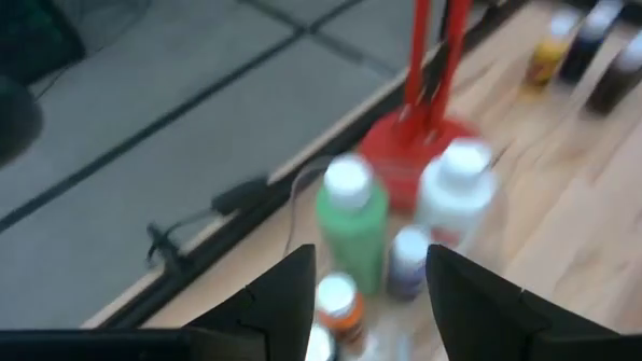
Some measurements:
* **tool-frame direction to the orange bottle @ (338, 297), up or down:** down
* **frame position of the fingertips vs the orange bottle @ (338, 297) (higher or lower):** higher
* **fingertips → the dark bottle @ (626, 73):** 44.6 cm
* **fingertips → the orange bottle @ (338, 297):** 14.1 cm
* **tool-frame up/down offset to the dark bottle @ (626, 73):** up 5.4 cm
